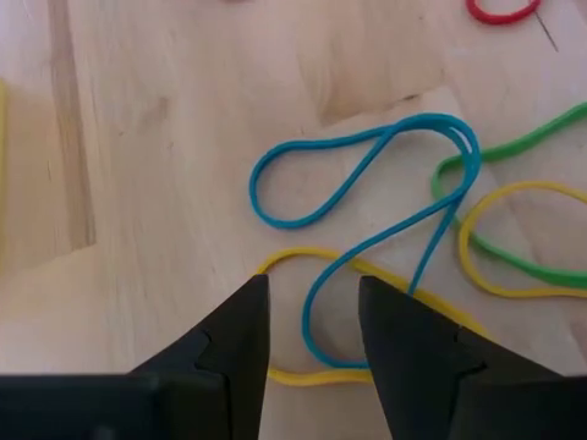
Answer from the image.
(1) How far from the camera would you say pixel 151,216 is?
Solution: 13.6 centimetres
(2) Report the depth value at pixel 29,165.
Solution: 15.2 centimetres
(3) Looking at this photo, what's the depth of pixel 303,148?
Solution: 13.2 centimetres
(4) How far into the scene is pixel 519,249, counting from the camera?
Solution: 11.2 centimetres
(5) Which has the larger depth value, pixel 510,394 or pixel 455,95?
Solution: pixel 455,95
(6) Quick one: depth of pixel 555,124?
Solution: 11.9 centimetres
